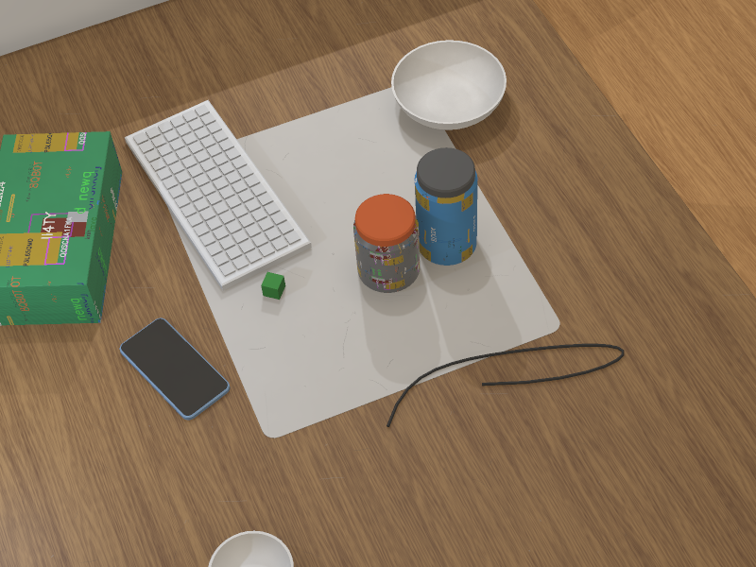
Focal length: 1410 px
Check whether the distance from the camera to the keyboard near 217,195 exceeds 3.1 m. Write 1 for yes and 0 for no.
0
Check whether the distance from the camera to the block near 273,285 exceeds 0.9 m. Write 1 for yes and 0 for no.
1
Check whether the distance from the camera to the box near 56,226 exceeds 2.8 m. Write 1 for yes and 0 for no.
0
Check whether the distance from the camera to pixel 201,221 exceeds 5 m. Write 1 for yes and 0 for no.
0
